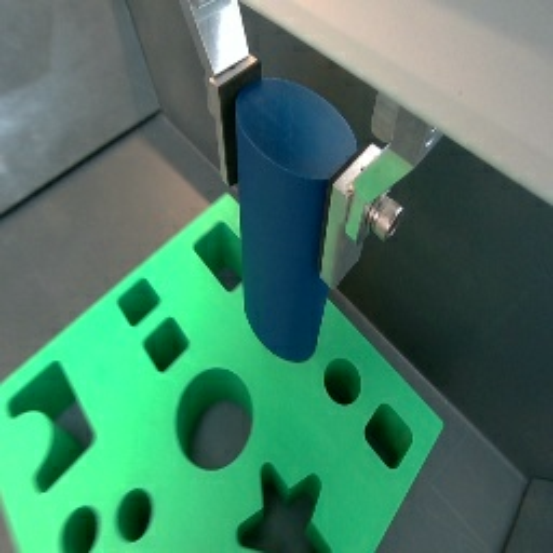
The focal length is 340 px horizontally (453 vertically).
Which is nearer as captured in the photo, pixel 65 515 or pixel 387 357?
pixel 65 515

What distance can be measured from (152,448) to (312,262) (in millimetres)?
148

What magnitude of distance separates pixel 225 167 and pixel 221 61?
35mm

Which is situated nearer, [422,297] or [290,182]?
[290,182]

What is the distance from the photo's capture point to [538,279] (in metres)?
0.21

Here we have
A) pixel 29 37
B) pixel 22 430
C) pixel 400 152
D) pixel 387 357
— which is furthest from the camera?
pixel 29 37

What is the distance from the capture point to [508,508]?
0.818 ft

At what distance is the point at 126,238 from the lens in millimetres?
359

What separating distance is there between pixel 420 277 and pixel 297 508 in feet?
0.54

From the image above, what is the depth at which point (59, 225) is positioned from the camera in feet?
1.20

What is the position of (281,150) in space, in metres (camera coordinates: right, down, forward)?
(0.004, -0.035, 0.126)

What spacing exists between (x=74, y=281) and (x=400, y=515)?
330 mm

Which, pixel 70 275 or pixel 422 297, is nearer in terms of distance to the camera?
pixel 422 297

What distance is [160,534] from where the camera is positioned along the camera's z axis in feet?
0.65

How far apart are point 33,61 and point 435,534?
53.0 centimetres

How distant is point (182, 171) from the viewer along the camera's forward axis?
40.5 cm

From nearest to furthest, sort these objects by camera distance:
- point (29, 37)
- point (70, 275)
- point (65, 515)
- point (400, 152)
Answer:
1. point (400, 152)
2. point (65, 515)
3. point (70, 275)
4. point (29, 37)

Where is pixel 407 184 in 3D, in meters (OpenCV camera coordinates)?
(0.104, -0.052, 0.255)

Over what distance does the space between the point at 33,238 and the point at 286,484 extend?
1.078ft

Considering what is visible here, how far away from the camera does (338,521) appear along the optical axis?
0.20m

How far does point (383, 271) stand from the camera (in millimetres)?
292

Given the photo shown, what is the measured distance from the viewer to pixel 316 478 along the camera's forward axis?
8.53 inches

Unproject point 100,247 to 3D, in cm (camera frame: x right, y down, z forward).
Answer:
(-17.9, -2.3, 35.4)
